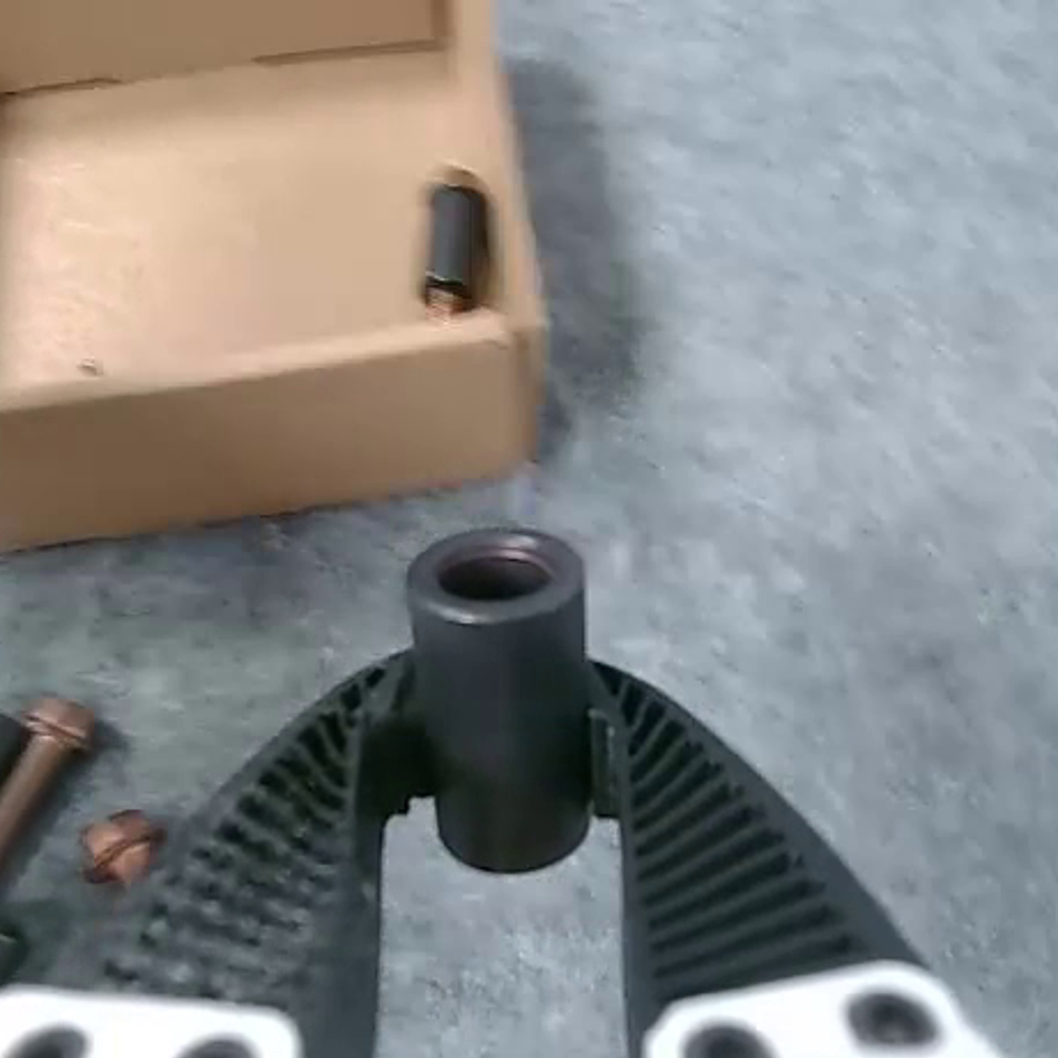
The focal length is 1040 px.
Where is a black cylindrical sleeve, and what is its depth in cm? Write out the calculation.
Pixel: (500, 771)
Edge pixels: (492, 530), (514, 872)
Span in pixels = sqrt((514 - 492)**2 + (872 - 530)**2) = 343 px
Real span ~ 4.1 cm
Depth = focal length * real span / span in pixels = 1040 * 4.1 / 343 = 12.4 cm
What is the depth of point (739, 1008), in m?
0.079
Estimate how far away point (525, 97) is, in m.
0.342
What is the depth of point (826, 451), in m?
0.281
